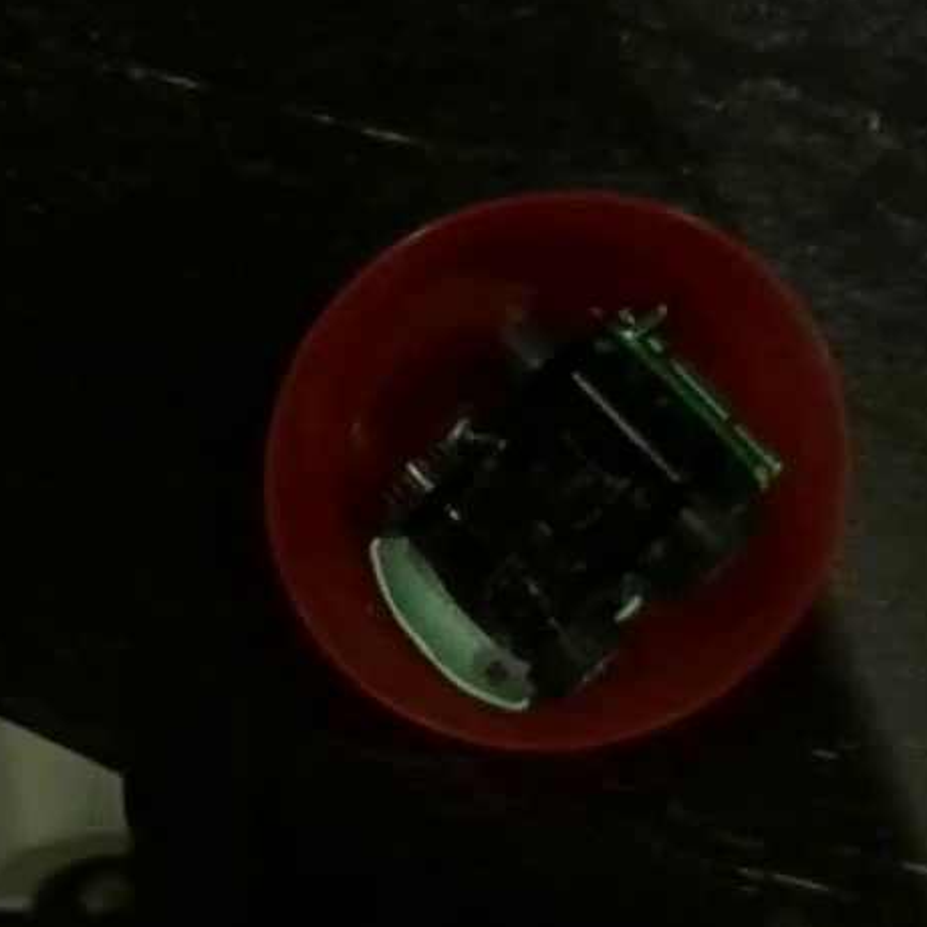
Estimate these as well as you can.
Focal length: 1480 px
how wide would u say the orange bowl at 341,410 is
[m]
0.12
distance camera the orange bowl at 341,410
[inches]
13
